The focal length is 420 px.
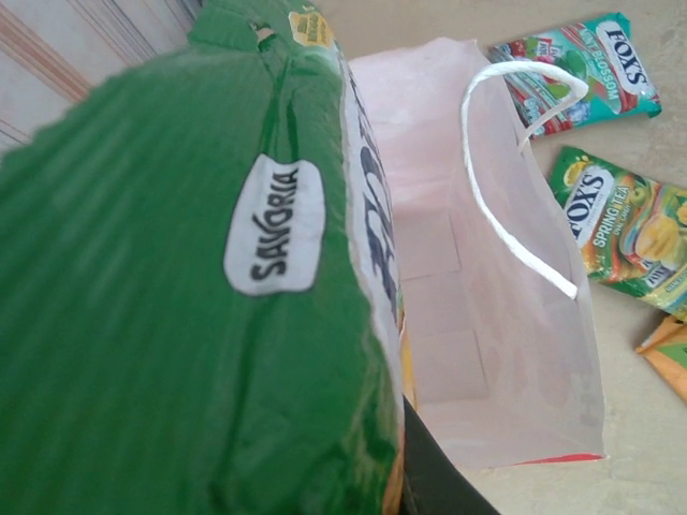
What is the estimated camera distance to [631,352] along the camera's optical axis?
0.405m

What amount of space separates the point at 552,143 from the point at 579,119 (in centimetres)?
3.5

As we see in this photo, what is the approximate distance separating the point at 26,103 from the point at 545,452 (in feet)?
1.532

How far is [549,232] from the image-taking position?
19.7 cm

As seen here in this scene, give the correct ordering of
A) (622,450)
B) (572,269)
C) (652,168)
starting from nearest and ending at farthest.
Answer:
(572,269) → (622,450) → (652,168)

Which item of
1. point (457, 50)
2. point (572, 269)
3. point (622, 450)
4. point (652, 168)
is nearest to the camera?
point (572, 269)

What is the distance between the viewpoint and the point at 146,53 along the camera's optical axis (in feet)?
1.691

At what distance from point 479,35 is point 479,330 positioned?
1.194ft

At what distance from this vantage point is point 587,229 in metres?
0.416

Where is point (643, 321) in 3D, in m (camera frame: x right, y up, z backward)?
(0.302, -0.066, -0.411)

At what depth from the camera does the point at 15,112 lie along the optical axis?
358 millimetres

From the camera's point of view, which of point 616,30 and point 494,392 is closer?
point 494,392

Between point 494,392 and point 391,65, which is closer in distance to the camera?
point 391,65

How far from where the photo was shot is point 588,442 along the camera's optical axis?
0.563 feet

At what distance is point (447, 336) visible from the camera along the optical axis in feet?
1.432

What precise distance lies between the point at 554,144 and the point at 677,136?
0.126 m

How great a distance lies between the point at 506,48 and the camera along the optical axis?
1.593 feet

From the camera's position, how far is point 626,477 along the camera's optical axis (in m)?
0.381

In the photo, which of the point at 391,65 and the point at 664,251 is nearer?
the point at 391,65

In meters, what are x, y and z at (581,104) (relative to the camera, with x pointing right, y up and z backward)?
(0.261, 0.162, -0.447)

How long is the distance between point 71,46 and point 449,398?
51.3cm

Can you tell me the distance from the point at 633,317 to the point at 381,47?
0.425m

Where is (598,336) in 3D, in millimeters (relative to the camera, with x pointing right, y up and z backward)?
(259, -82, -415)
